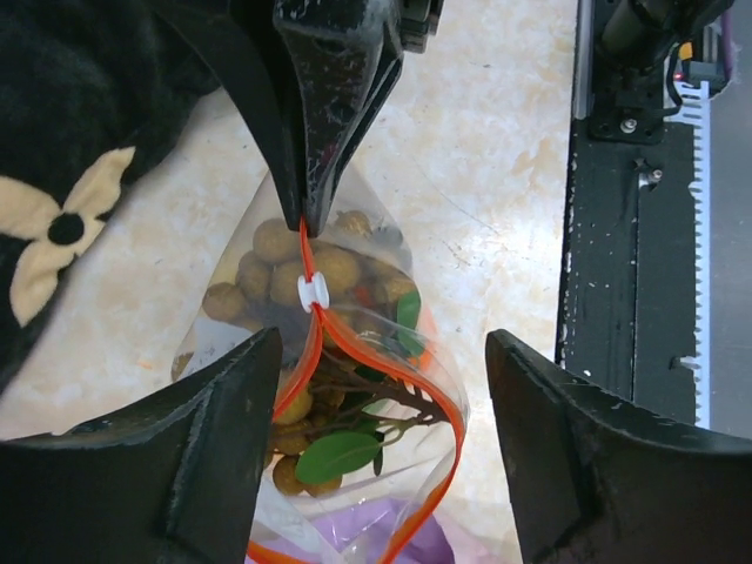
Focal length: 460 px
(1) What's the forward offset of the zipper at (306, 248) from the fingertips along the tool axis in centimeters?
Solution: 4.9 cm
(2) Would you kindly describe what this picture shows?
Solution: A black gripper is positioned over a see-through bag with orange edging and a white slider, holding round brown items, stems and green leaves, on a pale surface beside a dark fabric with a cream flower shape.
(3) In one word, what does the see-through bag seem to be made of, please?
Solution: Plastic
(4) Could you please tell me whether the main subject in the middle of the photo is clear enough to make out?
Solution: Yes, the middle of the photo is reasonably sharp and well lit.
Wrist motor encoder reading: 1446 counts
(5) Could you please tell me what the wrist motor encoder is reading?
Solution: The wrist motor encoder is reading 1446 counts.
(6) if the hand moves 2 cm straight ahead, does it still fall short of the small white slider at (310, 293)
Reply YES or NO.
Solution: YES
